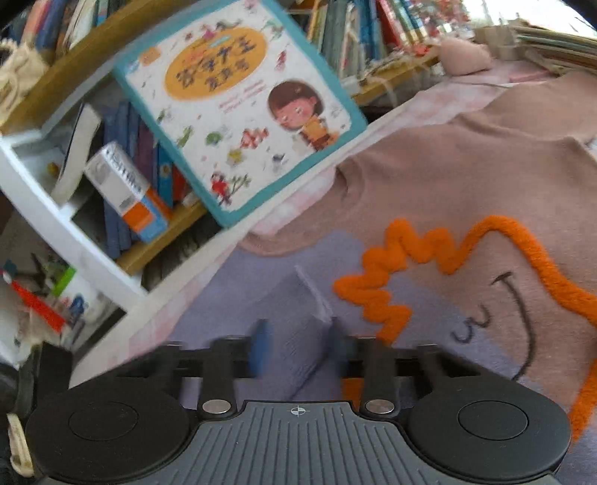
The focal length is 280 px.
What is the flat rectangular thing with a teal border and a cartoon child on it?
a children's picture book
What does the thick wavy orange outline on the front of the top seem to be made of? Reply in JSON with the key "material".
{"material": "fuzzy yarn or fabric trim"}
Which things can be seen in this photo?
There is a sweatshirt on a pink checked cloth, a children's book, shelves full of books, a small box and a black and grey gripper.
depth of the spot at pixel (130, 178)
That's 303 millimeters.
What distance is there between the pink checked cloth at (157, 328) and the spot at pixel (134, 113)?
Roughly 297 millimeters in a straight line.
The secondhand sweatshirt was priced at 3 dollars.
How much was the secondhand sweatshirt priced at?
3 dollars
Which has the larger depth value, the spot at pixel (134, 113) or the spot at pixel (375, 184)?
The spot at pixel (134, 113), by depth.
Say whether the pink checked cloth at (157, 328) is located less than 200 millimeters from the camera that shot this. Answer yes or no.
no
